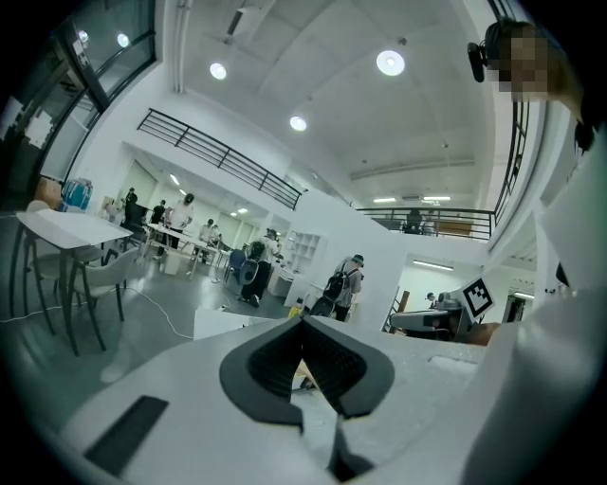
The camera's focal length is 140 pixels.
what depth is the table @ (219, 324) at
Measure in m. about 0.55 meters
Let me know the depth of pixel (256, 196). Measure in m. about 4.62 meters
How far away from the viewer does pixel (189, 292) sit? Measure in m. about 1.96 meters
